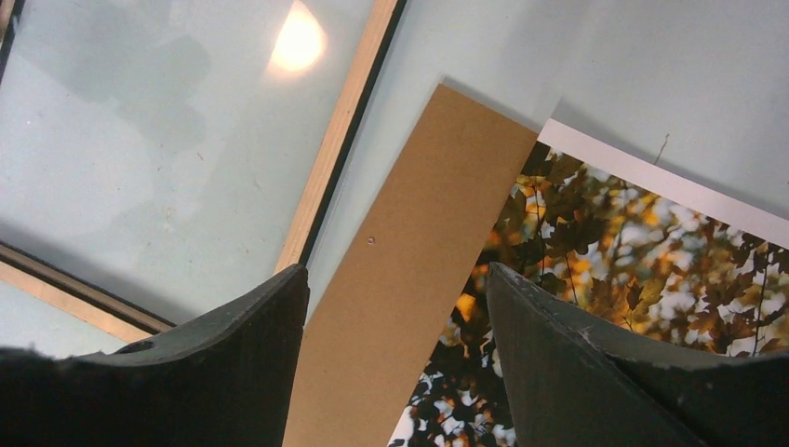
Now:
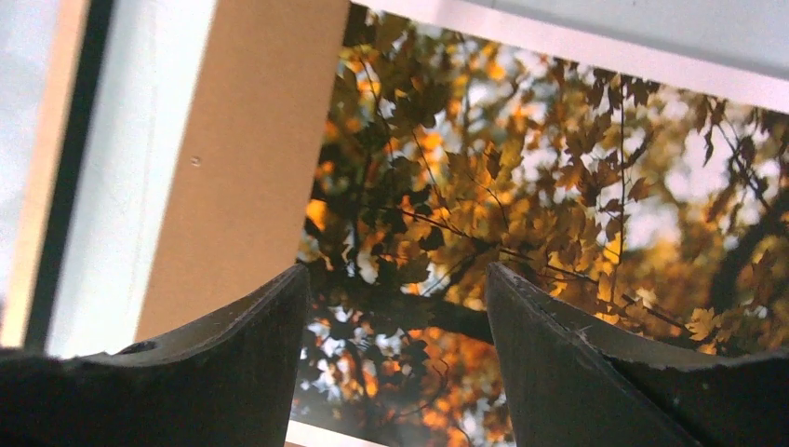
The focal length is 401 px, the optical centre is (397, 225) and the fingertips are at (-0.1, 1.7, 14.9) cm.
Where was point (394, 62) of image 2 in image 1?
[562, 194]
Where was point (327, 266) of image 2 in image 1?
[464, 353]
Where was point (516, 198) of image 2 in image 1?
[649, 331]
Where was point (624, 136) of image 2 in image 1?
[764, 297]
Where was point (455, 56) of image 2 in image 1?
[616, 199]
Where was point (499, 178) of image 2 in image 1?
[636, 310]
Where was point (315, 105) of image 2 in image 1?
[485, 215]
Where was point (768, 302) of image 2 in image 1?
out of view
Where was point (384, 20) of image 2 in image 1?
[561, 159]
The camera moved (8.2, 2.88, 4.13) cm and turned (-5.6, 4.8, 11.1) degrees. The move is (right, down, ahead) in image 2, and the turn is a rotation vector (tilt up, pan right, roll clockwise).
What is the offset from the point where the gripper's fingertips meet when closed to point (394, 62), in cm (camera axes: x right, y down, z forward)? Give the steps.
Same point in image 1: (562, 194)
Lens distortion: small
With the camera's turn undone = (562, 194) rotated by (5.6, -4.8, -11.1) degrees = (514, 128)
Parallax in x = 514 - 394 = 120 px
Pixels from centre = 514 - 397 = 117 px
Depth = (focal length × move right - pixels from centre × move ahead) / parallax = (401 × 8.2 - 117 × 4.13) / 120 = (3288.2 - 483.21) / 120 = 2804.99 / 120 = 23.4 cm
Right of the camera = (x - centre x) × depth / focal length = (394 - 397) × 23.4 / 401 = -0.2 cm
Down from the camera = (y - centre y) × depth / focal length = (62 - 225) × 23.4 / 401 = -9.5 cm
From the fingertips = (right, down, depth) - fingertips = (-0.2, -9.5, 23.4) - (-0.1, 1.7, 14.9) = (-0.1, -11.2, 8.5) cm
Between the fingers? no
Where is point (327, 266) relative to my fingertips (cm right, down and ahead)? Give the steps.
Same point in image 1: (464, 353)
Lens distortion: small
With the camera's turn undone = (464, 353) rotated by (5.6, -4.8, -11.1) degrees = (448, 299)
Parallax in x = 448 - 327 = 121 px
Pixels from centre = 448 - 397 = 51 px
Depth = (focal length × move right - pixels from centre × move ahead) / parallax = (401 × 8.2 - 51 × 4.13) / 121 = (3288.2 - 210.63) / 121 = 3077.57 / 121 = 25.4 cm
Right of the camera = (x - centre x) × depth / focal length = (327 - 397) × 25.4 / 401 = -4.4 cm
Down from the camera = (y - centre y) × depth / focal length = (266 - 225) × 25.4 / 401 = 2.6 cm
From the fingertips = (right, down, depth) - fingertips = (-4.4, 2.6, 25.4) - (-0.1, 1.7, 14.9) = (-4.3, 0.9, 10.5) cm
Between the fingers? no
